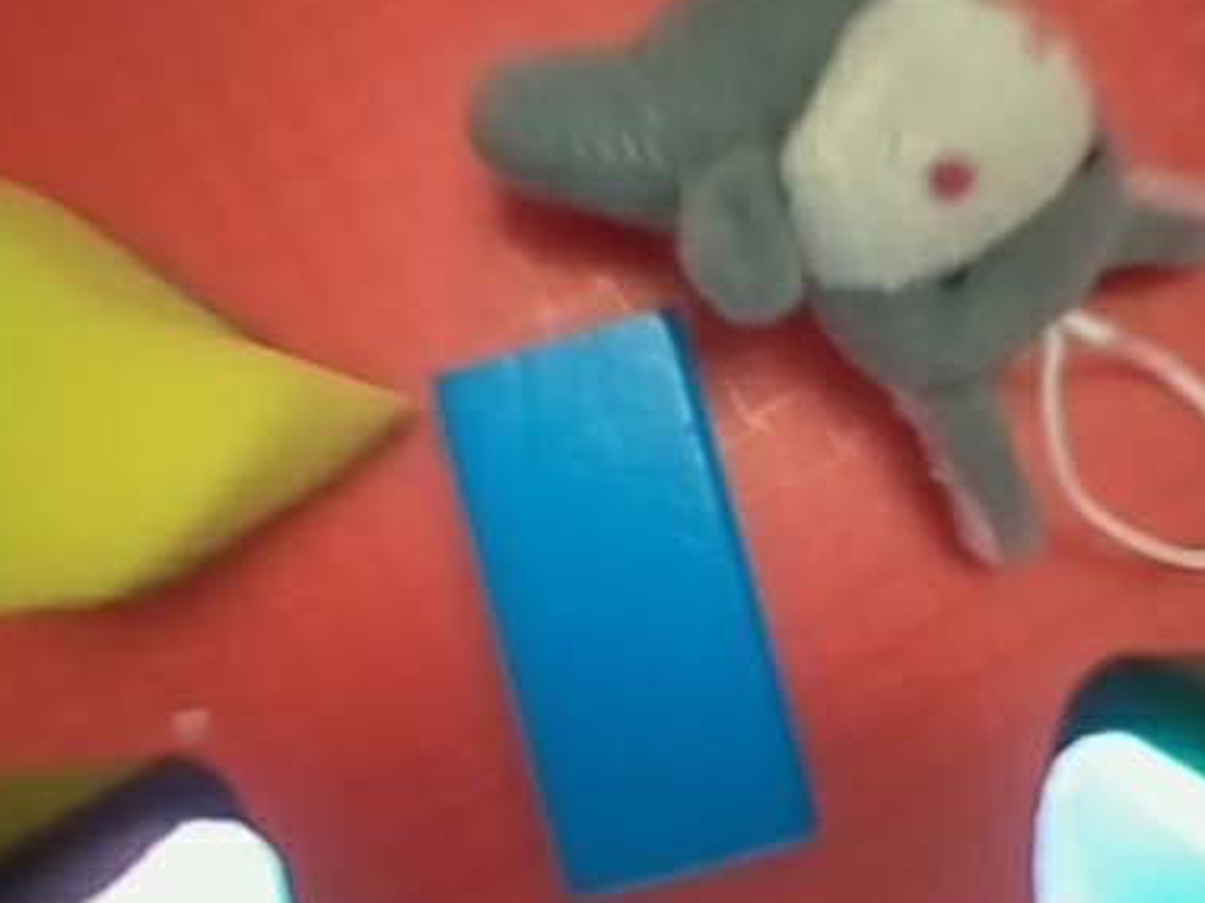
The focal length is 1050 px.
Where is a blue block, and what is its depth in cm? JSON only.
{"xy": [624, 602], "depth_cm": 11.3}
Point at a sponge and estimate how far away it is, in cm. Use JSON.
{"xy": [27, 370], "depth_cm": 10.3}
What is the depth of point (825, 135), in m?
0.101
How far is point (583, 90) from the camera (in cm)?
11.0
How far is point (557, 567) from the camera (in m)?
0.114
